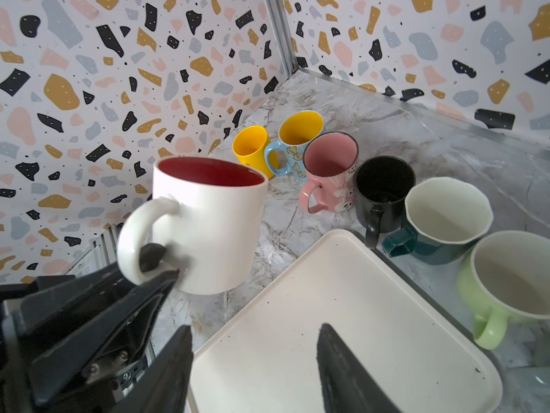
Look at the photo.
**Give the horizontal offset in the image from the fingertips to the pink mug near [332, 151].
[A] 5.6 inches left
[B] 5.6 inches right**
B

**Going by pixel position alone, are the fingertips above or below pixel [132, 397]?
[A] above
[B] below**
A

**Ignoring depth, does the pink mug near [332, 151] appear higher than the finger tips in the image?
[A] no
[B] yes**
B

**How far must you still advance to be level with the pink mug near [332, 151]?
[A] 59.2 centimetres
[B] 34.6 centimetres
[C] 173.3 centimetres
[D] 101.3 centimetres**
B

